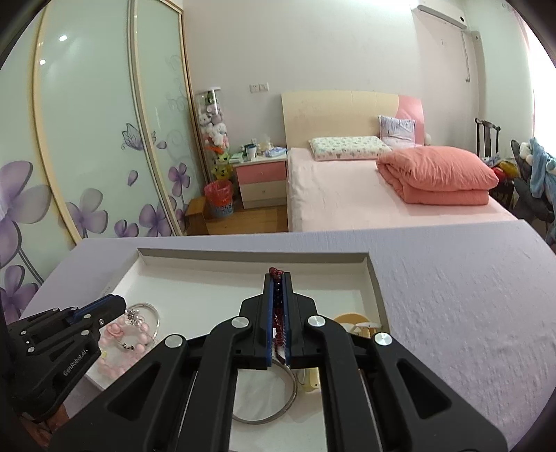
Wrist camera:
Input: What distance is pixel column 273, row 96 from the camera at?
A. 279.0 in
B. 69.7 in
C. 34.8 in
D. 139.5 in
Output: B
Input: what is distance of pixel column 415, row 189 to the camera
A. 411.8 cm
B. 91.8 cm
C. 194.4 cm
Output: B
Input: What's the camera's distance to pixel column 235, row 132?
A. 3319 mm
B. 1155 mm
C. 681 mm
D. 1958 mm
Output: D
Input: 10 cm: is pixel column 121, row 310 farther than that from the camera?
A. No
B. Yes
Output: B
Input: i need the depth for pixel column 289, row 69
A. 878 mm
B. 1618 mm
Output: B
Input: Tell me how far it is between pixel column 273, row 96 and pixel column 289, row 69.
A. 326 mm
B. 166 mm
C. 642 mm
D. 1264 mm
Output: A
